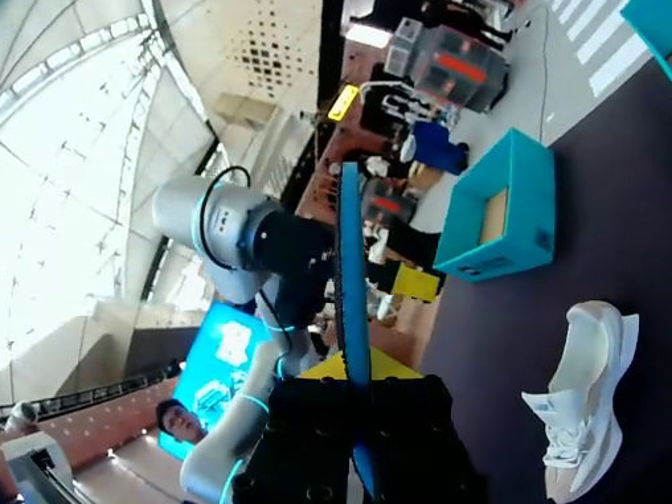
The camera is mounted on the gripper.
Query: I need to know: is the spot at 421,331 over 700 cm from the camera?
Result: Nope
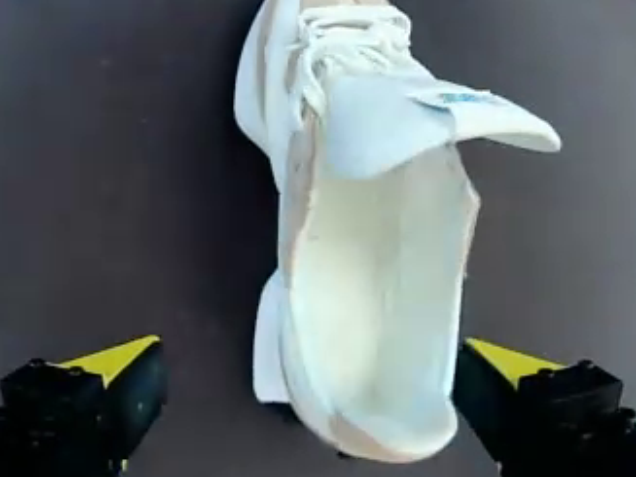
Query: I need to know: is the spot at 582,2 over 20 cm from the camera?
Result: Yep
